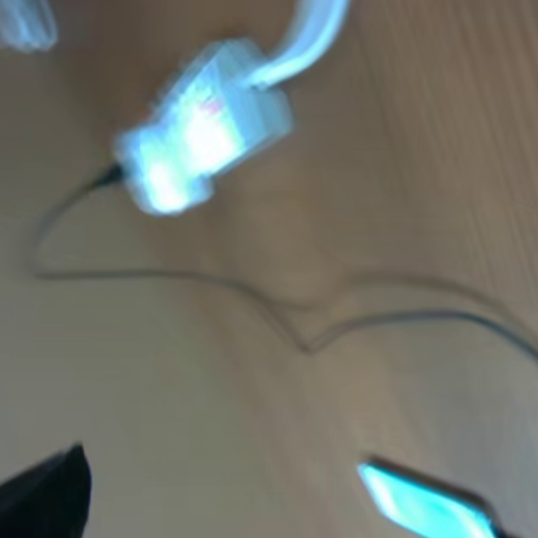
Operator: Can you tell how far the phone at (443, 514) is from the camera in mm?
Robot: 434 mm
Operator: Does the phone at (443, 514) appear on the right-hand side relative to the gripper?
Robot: Yes
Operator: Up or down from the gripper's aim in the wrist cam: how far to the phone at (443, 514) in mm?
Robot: 280 mm down
